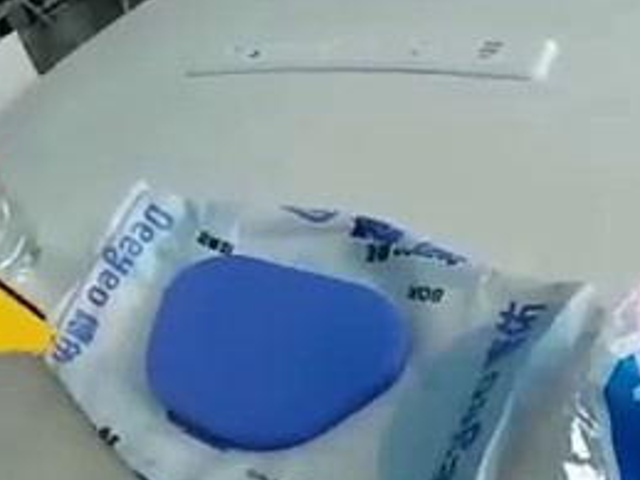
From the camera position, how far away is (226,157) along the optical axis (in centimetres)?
30.3

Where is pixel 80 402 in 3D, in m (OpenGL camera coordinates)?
(-0.099, -0.061, -0.187)

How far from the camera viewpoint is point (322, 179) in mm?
256

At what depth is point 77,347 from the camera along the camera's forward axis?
0.214 metres

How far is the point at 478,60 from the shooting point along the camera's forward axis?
0.303 m

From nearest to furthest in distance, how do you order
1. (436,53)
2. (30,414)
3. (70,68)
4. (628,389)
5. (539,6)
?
1. (628,389)
2. (30,414)
3. (436,53)
4. (539,6)
5. (70,68)

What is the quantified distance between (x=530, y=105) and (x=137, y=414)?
23.7 cm

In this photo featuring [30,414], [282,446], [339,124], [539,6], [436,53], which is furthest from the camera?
[539,6]

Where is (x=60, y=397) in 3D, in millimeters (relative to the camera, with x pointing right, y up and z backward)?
(-120, -67, -208)

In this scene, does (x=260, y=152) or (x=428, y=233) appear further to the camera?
(x=260, y=152)

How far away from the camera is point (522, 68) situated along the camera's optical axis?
283 mm

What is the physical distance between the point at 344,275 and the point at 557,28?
0.256m

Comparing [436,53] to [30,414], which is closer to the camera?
[30,414]

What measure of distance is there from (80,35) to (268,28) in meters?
4.612

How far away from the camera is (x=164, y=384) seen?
17.8 centimetres

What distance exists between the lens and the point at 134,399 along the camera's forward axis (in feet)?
0.598

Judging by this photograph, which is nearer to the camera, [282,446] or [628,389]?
[628,389]

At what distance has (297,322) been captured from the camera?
0.589 feet

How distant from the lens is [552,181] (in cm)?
20.8

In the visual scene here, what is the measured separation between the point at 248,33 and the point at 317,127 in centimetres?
23.2

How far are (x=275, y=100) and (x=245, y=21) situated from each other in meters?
0.222

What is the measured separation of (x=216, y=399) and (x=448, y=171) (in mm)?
142

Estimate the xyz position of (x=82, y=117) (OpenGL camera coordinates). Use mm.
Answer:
(-235, 121, -464)
